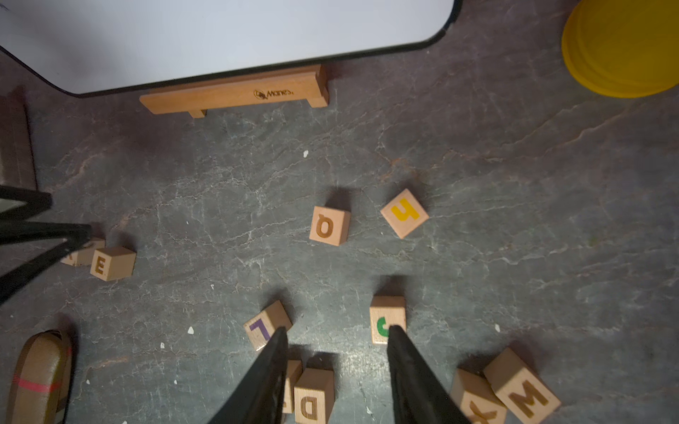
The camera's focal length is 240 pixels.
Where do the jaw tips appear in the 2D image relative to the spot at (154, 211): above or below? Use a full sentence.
The jaw tips appear below the spot at (154, 211) in the 2D image.
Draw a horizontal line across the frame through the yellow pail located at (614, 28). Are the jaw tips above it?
No.
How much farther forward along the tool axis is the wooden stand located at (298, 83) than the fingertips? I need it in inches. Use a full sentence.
Along the tool axis, the wooden stand located at (298, 83) sits beyond the tool tip by 6.2 inches.
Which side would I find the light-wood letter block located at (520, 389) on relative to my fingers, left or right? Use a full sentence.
The lateral correction needed for the light-wood letter block located at (520, 389) is to the right.
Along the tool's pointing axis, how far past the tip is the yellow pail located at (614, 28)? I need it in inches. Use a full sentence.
The approach depth from the fingertips to the yellow pail located at (614, 28) is about 5.0 inches.
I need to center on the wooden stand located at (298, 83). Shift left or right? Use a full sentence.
Aligning the TCP with the wooden stand located at (298, 83) requires a shift to the left.
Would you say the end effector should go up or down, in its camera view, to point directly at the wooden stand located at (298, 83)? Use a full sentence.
In image space, the end effector points at the wooden stand located at (298, 83) after moving up.
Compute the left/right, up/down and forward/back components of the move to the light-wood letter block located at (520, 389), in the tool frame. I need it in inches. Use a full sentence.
The hand-frame displacement from the fingertips to the light-wood letter block located at (520, 389) is 5.3 inches right, 4.0 inches down and 1.5 inches forward.
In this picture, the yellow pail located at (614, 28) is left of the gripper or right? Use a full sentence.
To line up with the yellow pail located at (614, 28), the gripper must shift right.
